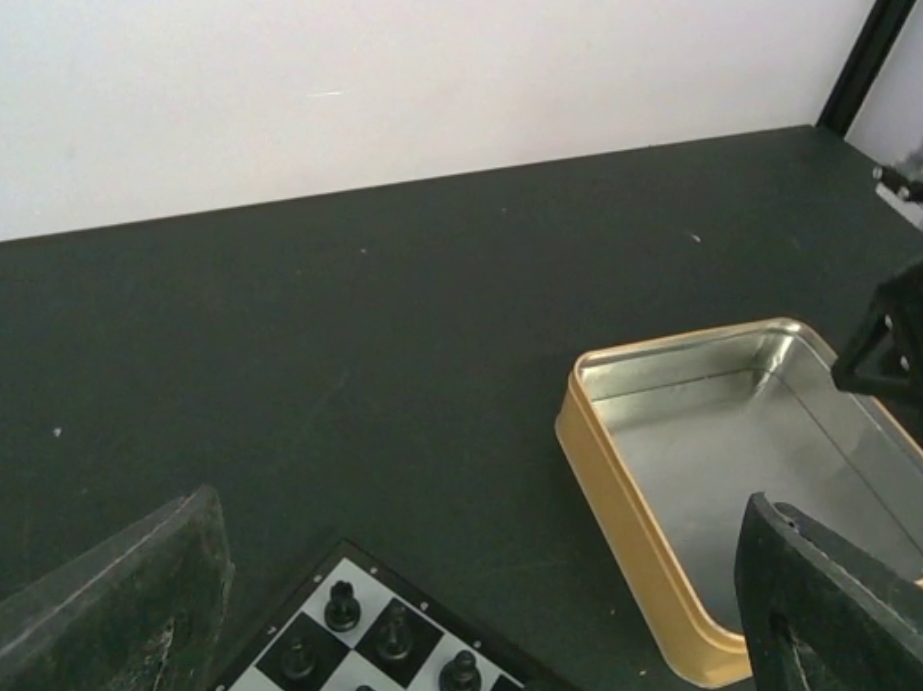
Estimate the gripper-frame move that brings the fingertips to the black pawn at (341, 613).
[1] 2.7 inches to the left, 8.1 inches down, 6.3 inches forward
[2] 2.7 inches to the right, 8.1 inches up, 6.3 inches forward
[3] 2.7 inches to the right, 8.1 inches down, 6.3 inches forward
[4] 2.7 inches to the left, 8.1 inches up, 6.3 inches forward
[1] 2.7 inches to the left, 8.1 inches down, 6.3 inches forward

